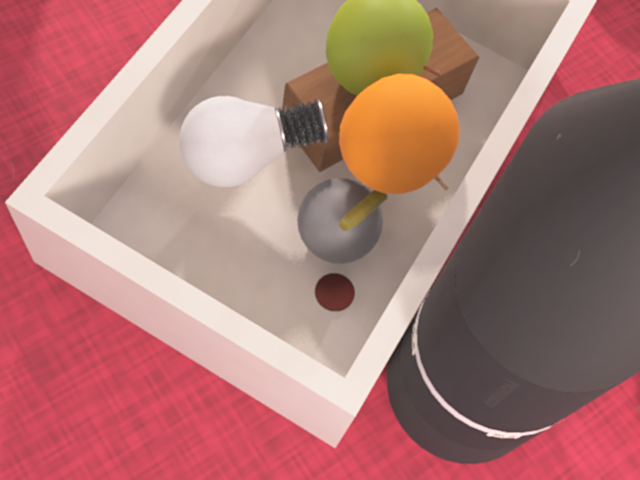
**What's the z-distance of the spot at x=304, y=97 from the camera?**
Relative to the camera, the spot at x=304, y=97 sits at a depth of 20.0 inches.

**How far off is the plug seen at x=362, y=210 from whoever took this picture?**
The plug seen at x=362, y=210 is at a depth of 18.3 inches.

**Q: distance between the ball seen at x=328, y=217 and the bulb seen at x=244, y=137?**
The distance of the ball seen at x=328, y=217 from the bulb seen at x=244, y=137 is about 2.5 inches.

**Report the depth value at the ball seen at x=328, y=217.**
The camera sees the ball seen at x=328, y=217 at a depth of 18.6 inches.

